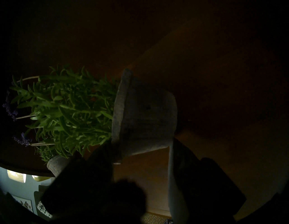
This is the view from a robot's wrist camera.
Say which is more distant from the camera: the spot at x=126, y=6 or the pot @ x=147, y=119.
A: the pot @ x=147, y=119
B: the spot at x=126, y=6
B

the camera and the spot at x=132, y=124 less than 50 mm apart?
A: Yes
B: No
B

depth from camera for the spot at x=50, y=60
A: 58 mm
B: 29 mm
C: 224 mm
D: 114 mm
C

The spot at x=95, y=59 vs the spot at x=158, y=68, which is nearer the lens?
A: the spot at x=95, y=59
B: the spot at x=158, y=68
B

Hey, which is nearer the camera, the spot at x=140, y=162 or the spot at x=125, y=122?
A: the spot at x=140, y=162
B: the spot at x=125, y=122
B

how far away is the pot @ x=147, y=119 from the spot at x=126, y=6
A: 107 mm
B: 187 mm
B

If you measured straight from the spot at x=95, y=59 to the spot at x=125, y=122 with a ruler, what would you get?
A: 230 mm
B: 465 mm
A

